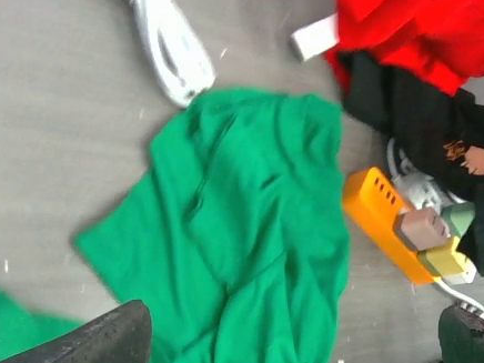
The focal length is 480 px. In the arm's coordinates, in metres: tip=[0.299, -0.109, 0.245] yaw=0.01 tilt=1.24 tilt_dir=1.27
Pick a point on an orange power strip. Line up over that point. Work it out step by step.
Orange power strip: at (374, 204)
Spot straight below the gripper: (65, 340)
Error right in the image ≈ 0.280 m
Error up in the image ≈ 0.151 m
Image right, in the arm's axes = (cos(yaw), sin(yaw)) = (cos(0.01), sin(0.01)) = (1.000, 0.010)
Image up, in the arm's axes = (-sin(yaw), cos(yaw)) = (-0.010, 1.000)
Move = error right × image right + error up × image up = 0.280 × (1.000, 0.010) + 0.151 × (-0.010, 1.000) = (0.278, 0.154) m
Goal = tip + move = (0.299, -0.109) + (0.278, 0.154) = (0.577, 0.045) m
Length of the move = √(0.278² + 0.154²) = 0.318 m
Already lined up (within 0.02 m)? 0.318 ≥ 0.02, so no
